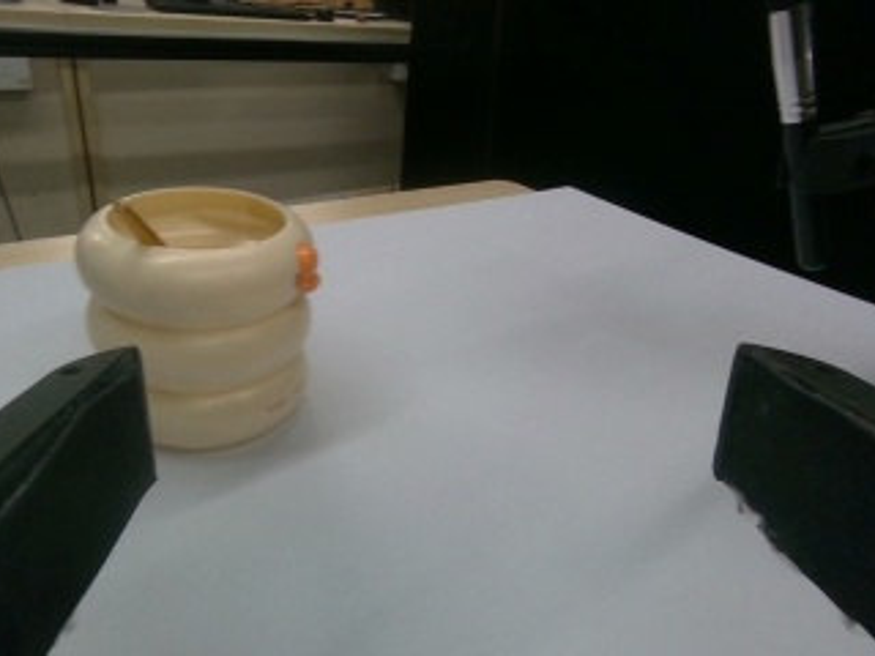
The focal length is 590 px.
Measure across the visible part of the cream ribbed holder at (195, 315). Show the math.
Real span ≈ 12.8 cm
Edge pixels: (182, 187), (232, 444)
Apparent span = √((232 − 182)² + (444 − 187)²) = 262 px
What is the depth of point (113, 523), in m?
0.07
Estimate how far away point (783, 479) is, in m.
0.08
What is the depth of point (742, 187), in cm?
101.6
